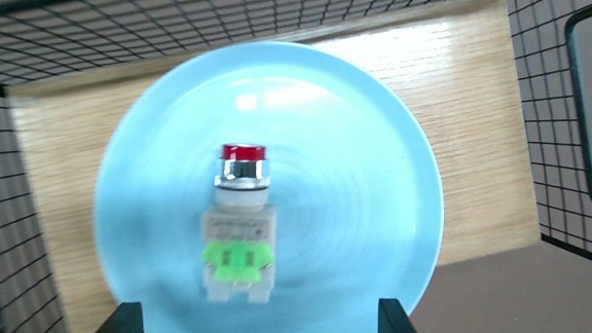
Q1. What is the vector from the point where the gripper's fingertips close together to the red button? Camera axes: x right, y down, z forward. Unit: centimetres.
A1. (-1.8, -6.6, 4.5)

